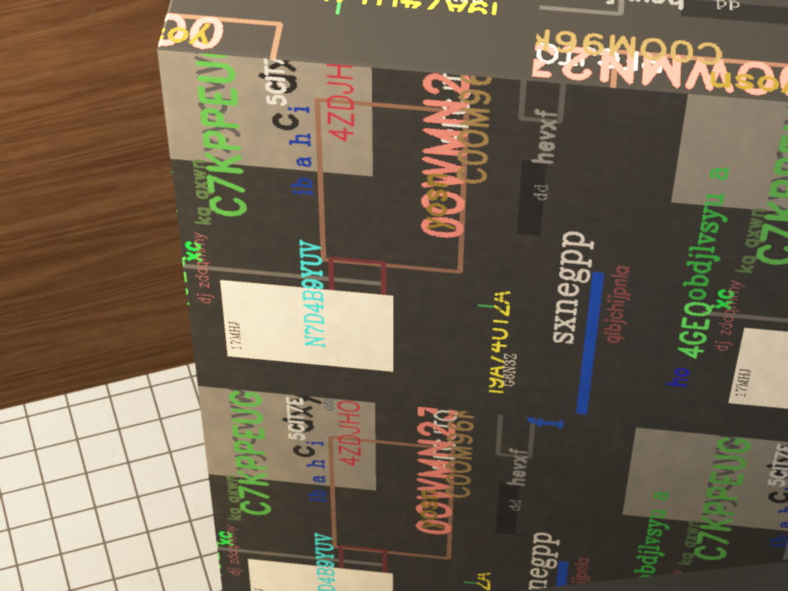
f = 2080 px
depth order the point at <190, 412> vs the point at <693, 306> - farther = point at <190, 412>
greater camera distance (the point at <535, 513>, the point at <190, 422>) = point at <190, 422>
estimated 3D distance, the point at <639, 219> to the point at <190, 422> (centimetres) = 32
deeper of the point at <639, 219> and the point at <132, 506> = point at <132, 506>
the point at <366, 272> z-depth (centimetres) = 63
